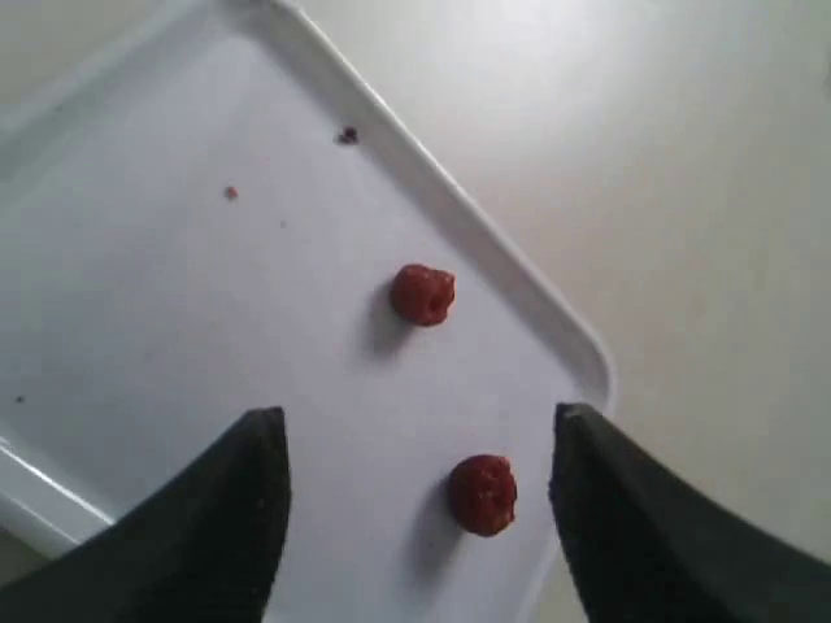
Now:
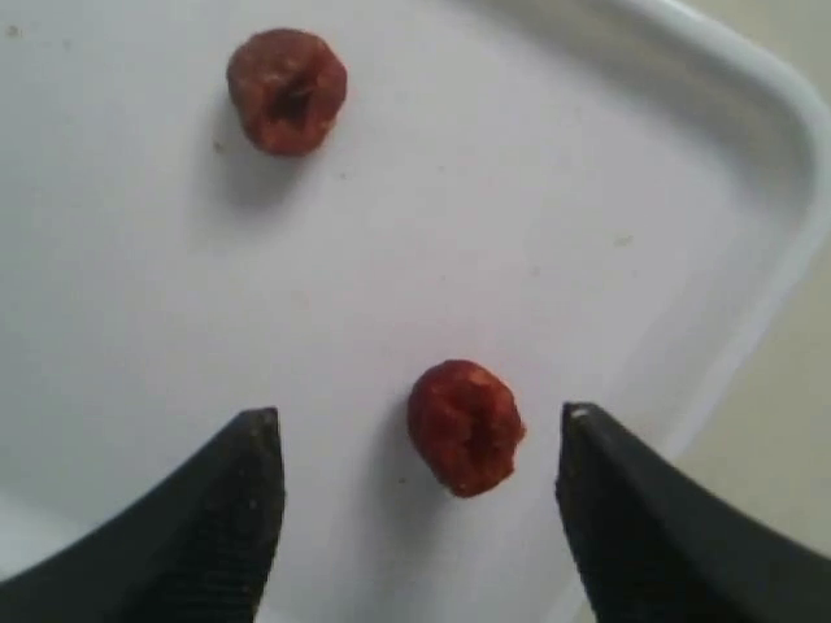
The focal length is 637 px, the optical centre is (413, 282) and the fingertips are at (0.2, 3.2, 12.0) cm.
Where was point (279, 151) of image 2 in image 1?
[423, 322]
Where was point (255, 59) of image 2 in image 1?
[427, 275]
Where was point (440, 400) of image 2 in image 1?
[483, 471]
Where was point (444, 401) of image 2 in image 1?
[485, 472]
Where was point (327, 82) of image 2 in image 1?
[450, 295]
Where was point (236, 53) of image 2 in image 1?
[413, 270]
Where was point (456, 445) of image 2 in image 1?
[493, 498]
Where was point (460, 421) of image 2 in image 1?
[495, 483]
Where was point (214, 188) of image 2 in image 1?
[364, 336]
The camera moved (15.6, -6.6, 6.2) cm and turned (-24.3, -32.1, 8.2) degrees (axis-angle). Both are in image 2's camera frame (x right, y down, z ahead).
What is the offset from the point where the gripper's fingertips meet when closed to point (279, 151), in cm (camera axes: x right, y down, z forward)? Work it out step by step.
In image 1: (423, 322)
Lens distortion: small
Without the rotation = (423, 322) rotated by (24.3, 32.1, -8.2) degrees = (834, -22)
Parallax in x = 834 − 279 = 555 px
Pixels from centre = 834 − 413 = 421 px
Depth = (focal length × move right − pixels from centre × move ahead) ÷ parallax = (637 × 15.6 − 421 × 6.2) ÷ 555 = (9937.2 − 2610.2) ÷ 555 = 7327 ÷ 555 = 13.2 cm
Right of the camera = (x − centre x) × depth ÷ focal length = (279 − 413) × 13.2 ÷ 637 = -2.8 cm
Down from the camera = (y − centre y) × depth ÷ focal length = (151 − 282) × 13.2 ÷ 637 = -2.7 cm
Offset = (right, down, depth) − fingertips = (-2.8, -2.7, 13.2) − (0.2, 3.2, 12.0) = (-3.0, -5.9, 1.2) cm
If I closed now, would that point be between the fingertips? no
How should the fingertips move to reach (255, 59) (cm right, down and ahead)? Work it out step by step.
In image 1: (427, 275)
Lens distortion: small
Without the rotation = (427, 275) rotated by (24.3, 32.1, -8.2) degrees = (839, -91)
Parallax in x = 839 − 255 = 584 px
Pixels from centre = 839 − 413 = 426 px
Depth = (focal length × move right − pixels from centre × move ahead) ÷ parallax = (637 × 15.6 − 426 × 6.2) ÷ 584 = (9937.2 − 2641.2) ÷ 584 = 7296 ÷ 584 = 12.5 cm
Right of the camera = (x − centre x) × depth ÷ focal length = (255 − 413) × 12.5 ÷ 637 = -3.1 cm
Down from the camera = (y − centre y) × depth ÷ focal length = (59 − 282) × 12.5 ÷ 637 = -4.4 cm
Offset = (right, down, depth) − fingertips = (-3.1, -4.4, 12.5) − (0.2, 3.2, 12.0) = (-3.3, -7.6, 0.5) cm
If I closed now, would that point be between the fingertips? no
